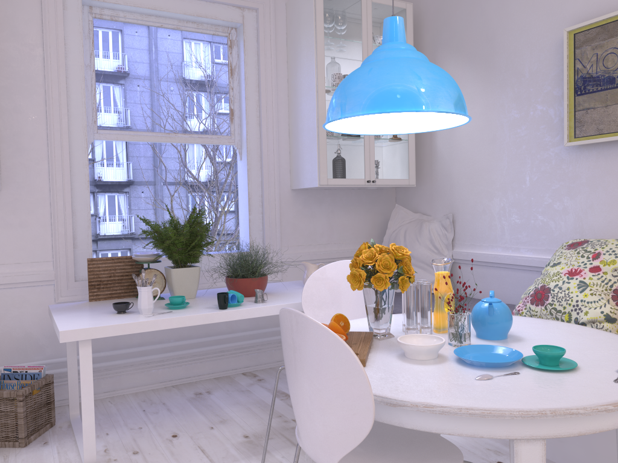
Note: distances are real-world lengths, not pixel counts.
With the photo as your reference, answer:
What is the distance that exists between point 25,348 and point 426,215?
9.09 ft

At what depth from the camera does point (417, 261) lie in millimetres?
3794

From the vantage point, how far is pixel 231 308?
2.60 metres

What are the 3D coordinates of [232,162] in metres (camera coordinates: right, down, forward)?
(-0.69, -0.62, 4.77)

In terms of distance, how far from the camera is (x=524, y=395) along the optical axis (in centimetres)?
130

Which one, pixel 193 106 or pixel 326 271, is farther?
pixel 193 106

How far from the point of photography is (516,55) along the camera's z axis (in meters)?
3.22

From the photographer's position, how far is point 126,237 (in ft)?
21.3

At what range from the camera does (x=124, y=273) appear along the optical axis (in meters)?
2.98

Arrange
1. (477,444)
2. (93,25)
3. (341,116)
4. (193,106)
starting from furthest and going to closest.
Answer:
(193,106) > (93,25) > (477,444) > (341,116)

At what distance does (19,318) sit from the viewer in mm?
3009

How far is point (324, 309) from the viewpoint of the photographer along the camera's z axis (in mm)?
2566

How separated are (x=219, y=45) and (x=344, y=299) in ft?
6.95

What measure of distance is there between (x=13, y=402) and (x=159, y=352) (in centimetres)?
98

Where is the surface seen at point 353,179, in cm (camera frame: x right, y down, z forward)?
(30, -35, 361)

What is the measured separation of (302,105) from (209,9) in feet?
2.87

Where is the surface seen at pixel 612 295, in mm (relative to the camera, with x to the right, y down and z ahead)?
(1354, 284, 2384)

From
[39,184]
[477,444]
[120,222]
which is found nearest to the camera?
[477,444]

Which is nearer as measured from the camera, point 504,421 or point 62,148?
point 504,421

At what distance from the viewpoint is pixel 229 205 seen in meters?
4.86

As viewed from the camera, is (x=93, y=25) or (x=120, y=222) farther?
(x=120, y=222)

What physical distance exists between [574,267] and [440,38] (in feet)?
6.55

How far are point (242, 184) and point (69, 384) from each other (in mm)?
1684
